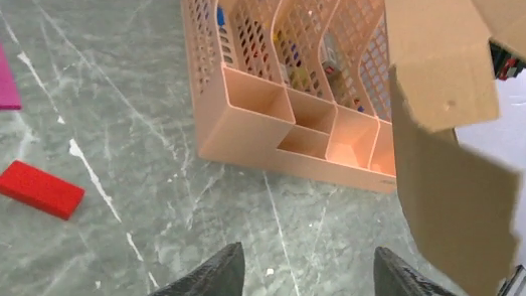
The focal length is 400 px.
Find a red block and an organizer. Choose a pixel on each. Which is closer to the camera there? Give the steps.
Red block: at (24, 183), depth ≈ 32.2 cm
Organizer: at (288, 40), depth ≈ 65.6 cm
Comparison: 32.2 < 65.6
Closer: red block
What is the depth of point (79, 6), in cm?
48.5
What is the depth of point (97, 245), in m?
0.34
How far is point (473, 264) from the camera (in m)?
0.18
